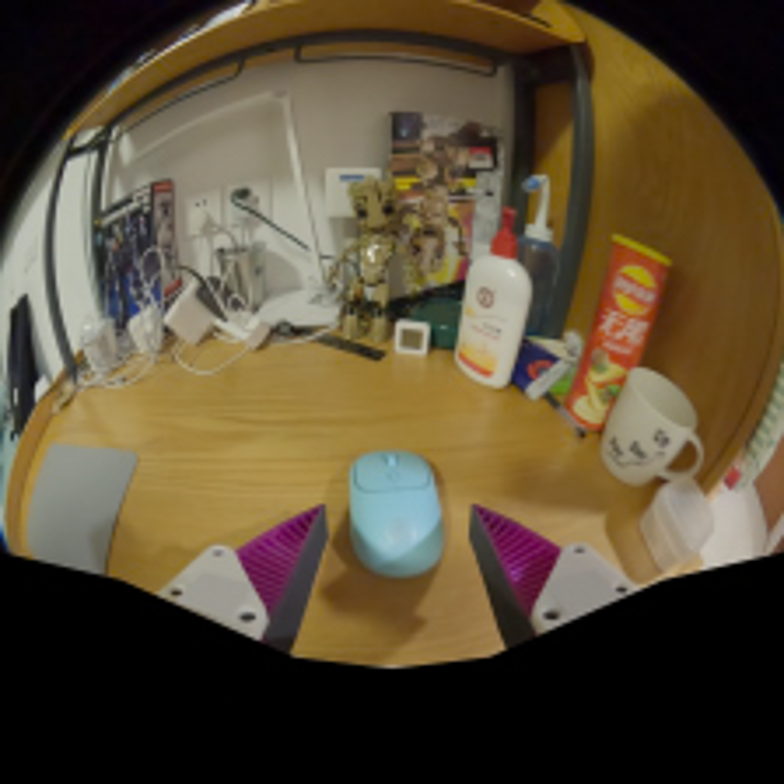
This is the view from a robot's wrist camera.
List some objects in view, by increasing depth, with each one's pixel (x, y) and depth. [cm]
light blue computer mouse: [397, 526], 18.8 cm
white lotion pump bottle: [498, 292], 28.5 cm
blue spray bottle: [537, 250], 35.9 cm
white power adapter: [145, 327], 38.0 cm
white power adapter: [187, 316], 38.7 cm
white power adapter: [257, 330], 39.0 cm
small white digital clock: [411, 337], 39.5 cm
golden robot figurine: [365, 299], 41.6 cm

